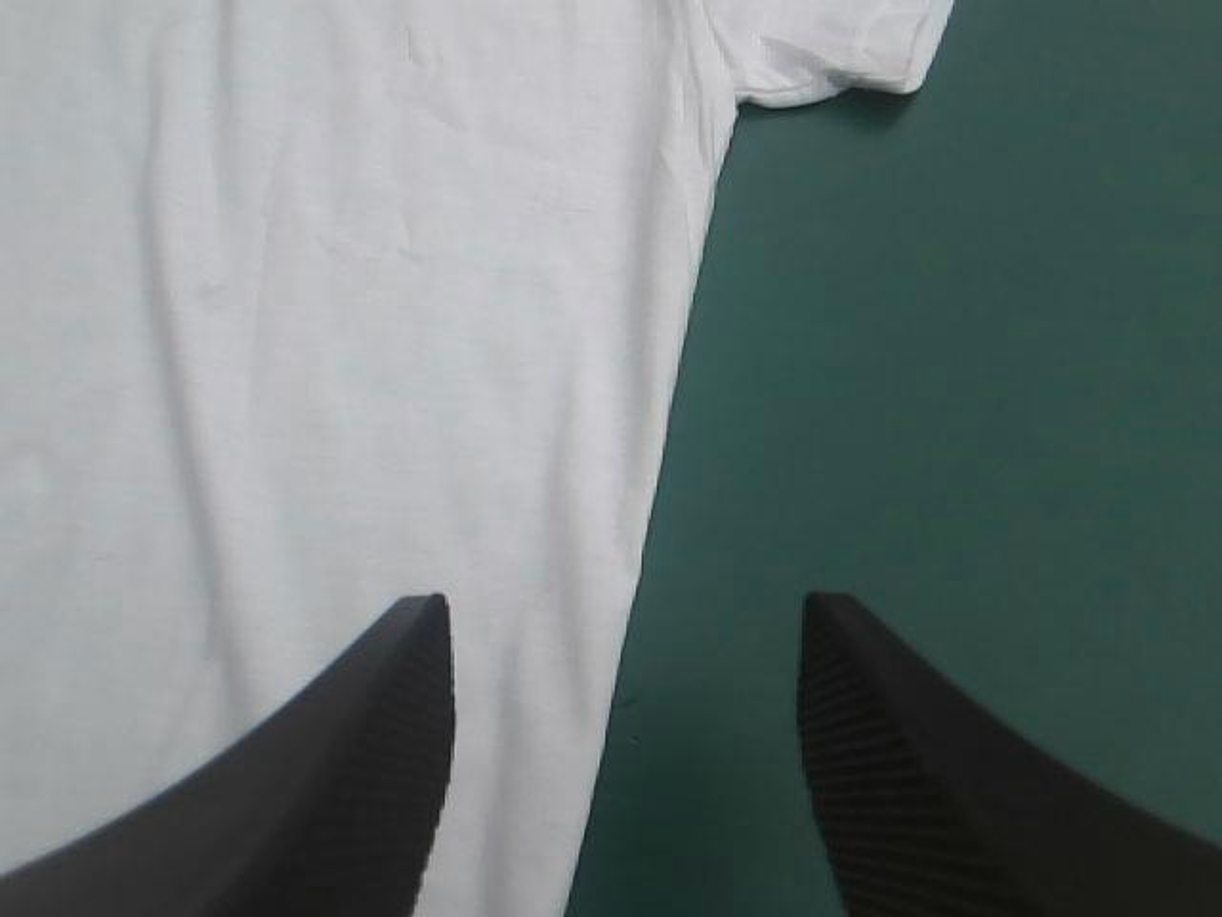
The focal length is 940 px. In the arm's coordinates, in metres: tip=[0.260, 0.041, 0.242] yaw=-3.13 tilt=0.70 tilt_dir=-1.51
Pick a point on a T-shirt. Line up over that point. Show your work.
T-shirt: at (344, 344)
Where the gripper would land: (627, 711)
Error right in the picture ≈ -0.096 m
Error up in the picture ≈ 0.113 m
Picture right, in the arm's axes = (cos(yaw), sin(yaw)) = (cos(-3.13), sin(-3.13)) = (-1.000, -0.012)
Picture up, in the arm's axes = (-sin(yaw), cos(yaw)) = (0.012, -1.000)
Move = error right * picture right + error up * picture up = -0.096 * (-1.000, -0.012) + 0.113 * (0.012, -1.000) = (0.097, -0.112) m
Target = tip + move = (0.260, 0.041) + (0.097, -0.112) = (0.357, -0.071) m
Length of the move = sqrt(0.097^2 + (-0.112)^2) = 0.148 m
Lined up before moving (within 0.02 m)? 0.148 >= 0.02, so no
